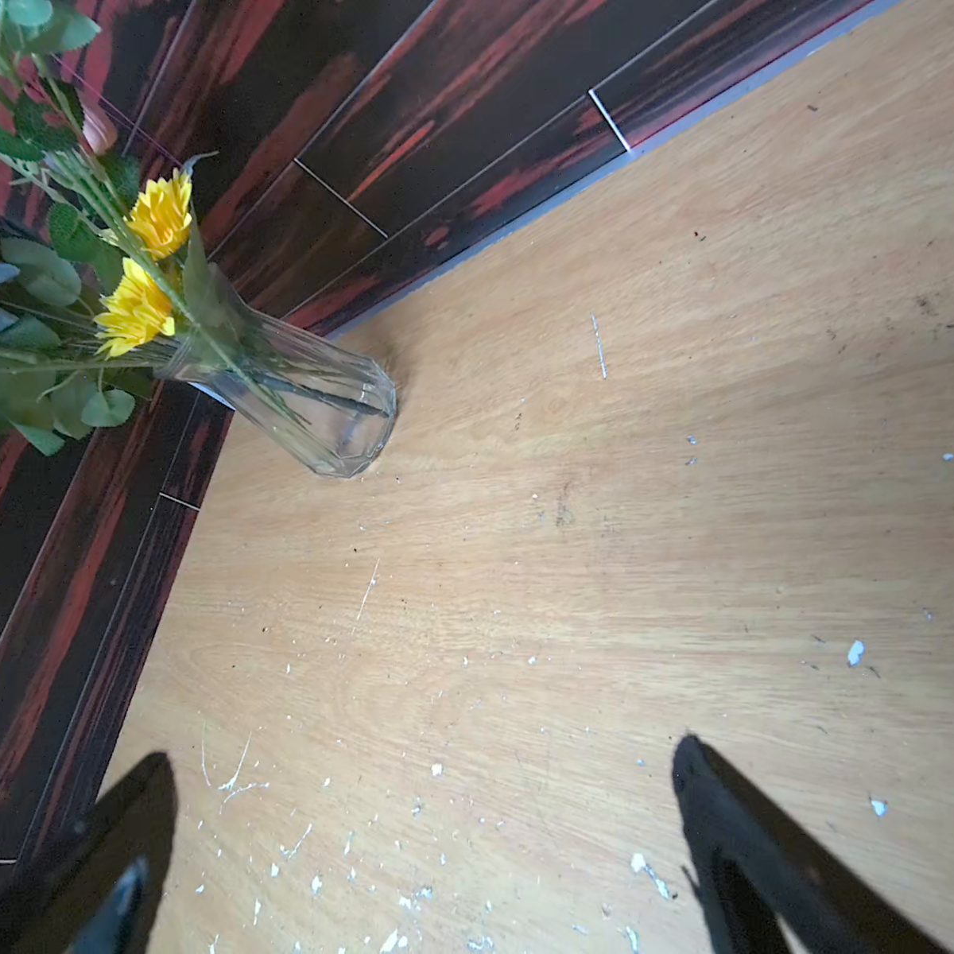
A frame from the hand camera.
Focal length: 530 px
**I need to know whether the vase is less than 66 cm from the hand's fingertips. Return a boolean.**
True

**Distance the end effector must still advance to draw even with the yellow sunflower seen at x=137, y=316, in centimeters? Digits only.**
30.7

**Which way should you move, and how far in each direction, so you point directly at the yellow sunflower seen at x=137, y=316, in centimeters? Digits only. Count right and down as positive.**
-19.3, -1.4

